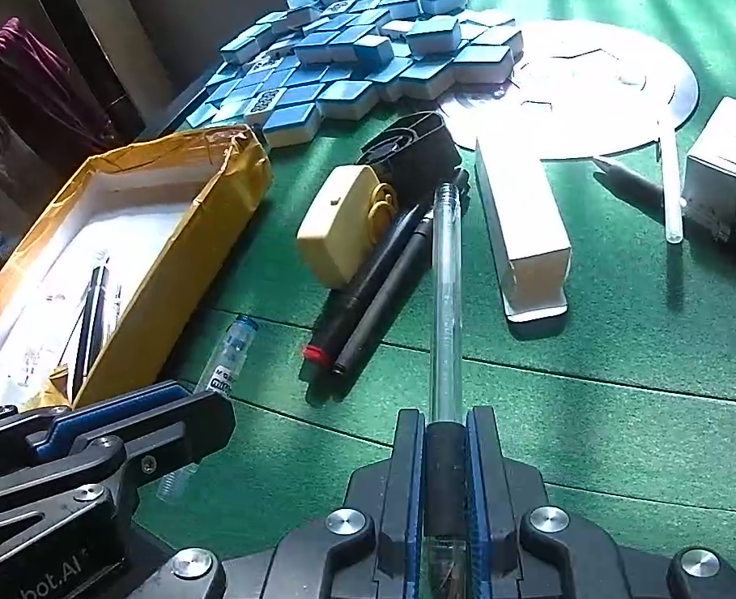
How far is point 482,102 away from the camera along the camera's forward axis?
0.35m

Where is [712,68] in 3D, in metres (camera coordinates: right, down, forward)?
(0.276, -0.193, 0.304)

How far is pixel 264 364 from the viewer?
26.0cm

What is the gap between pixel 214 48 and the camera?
5.630ft

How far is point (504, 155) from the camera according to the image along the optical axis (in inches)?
10.61

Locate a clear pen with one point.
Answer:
(448, 270)

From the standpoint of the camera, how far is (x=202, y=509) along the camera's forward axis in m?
0.22

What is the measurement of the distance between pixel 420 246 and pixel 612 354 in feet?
0.37

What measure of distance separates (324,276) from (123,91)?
5.953ft

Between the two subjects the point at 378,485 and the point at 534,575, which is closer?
the point at 534,575

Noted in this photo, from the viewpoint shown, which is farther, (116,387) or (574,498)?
(116,387)

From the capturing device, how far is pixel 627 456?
6.70 inches

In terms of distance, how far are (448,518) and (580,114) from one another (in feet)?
0.98

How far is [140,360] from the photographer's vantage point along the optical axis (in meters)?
0.25

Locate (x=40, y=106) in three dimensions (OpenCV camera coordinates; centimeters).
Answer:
(-77.1, -43.2, 90.4)

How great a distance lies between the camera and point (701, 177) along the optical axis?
21.0 cm

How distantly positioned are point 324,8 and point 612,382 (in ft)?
1.74

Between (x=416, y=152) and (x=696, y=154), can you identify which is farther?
(x=416, y=152)
